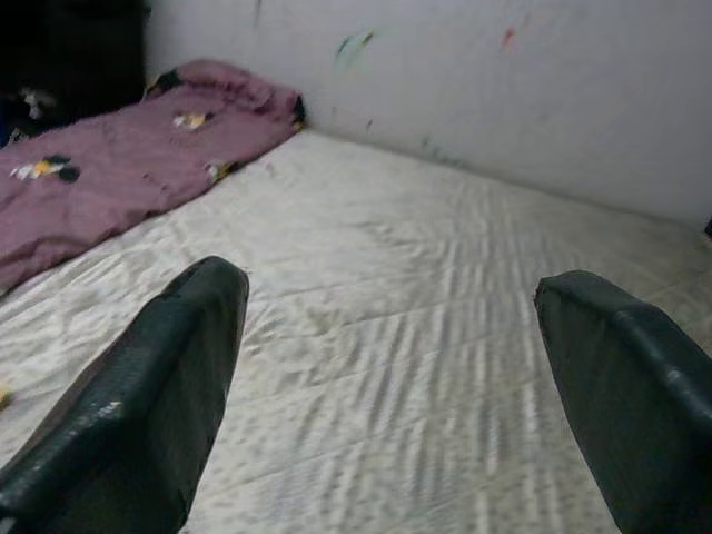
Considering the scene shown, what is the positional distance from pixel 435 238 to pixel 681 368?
96.1 cm

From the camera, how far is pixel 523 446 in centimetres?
57.6

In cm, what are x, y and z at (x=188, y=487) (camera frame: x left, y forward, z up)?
(2.8, 7.4, -3.7)

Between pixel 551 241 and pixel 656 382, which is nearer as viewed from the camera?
pixel 656 382

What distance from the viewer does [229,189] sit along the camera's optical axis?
3.431 feet

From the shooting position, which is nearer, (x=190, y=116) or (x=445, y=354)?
(x=445, y=354)

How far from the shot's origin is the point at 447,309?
0.79 meters

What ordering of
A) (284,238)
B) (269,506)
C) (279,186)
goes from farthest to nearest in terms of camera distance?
1. (279,186)
2. (284,238)
3. (269,506)

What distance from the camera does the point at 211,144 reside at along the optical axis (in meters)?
1.18

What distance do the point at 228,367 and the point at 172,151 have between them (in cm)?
113.0

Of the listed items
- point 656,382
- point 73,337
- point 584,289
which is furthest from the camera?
point 73,337

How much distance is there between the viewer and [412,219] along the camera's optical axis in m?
1.07

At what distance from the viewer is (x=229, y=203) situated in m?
0.99

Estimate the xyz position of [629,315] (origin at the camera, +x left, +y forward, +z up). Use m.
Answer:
(-0.044, 0.073, -0.008)

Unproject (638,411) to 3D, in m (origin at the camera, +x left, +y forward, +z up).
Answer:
(-0.042, 0.068, -0.022)

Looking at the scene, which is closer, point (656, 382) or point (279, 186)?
point (656, 382)

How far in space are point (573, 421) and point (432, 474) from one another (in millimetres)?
482

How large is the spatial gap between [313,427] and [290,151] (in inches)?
36.94

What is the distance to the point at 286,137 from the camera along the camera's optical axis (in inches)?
54.37

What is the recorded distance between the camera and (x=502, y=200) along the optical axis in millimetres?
1283

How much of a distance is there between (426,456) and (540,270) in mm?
574

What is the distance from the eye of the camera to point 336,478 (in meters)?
0.50

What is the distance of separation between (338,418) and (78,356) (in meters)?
0.34
